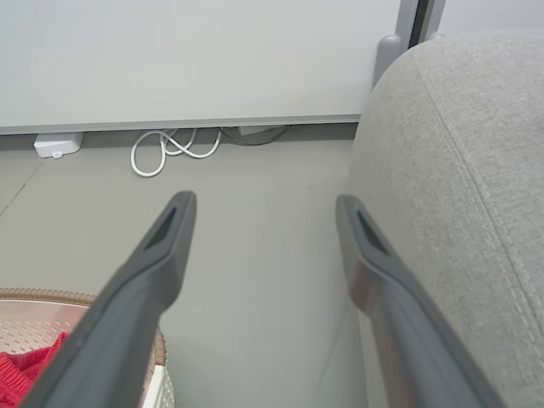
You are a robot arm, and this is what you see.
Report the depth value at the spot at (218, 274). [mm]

564 millimeters from the camera.

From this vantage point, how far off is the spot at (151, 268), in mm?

78 millimeters from the camera.

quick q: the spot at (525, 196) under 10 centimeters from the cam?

no

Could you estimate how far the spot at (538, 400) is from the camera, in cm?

Somewhere near 14.0 centimeters.

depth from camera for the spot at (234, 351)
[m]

The spot at (234, 351) sits about 0.482 meters away.

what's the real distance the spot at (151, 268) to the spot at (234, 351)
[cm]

They're about 44.5 centimeters apart.

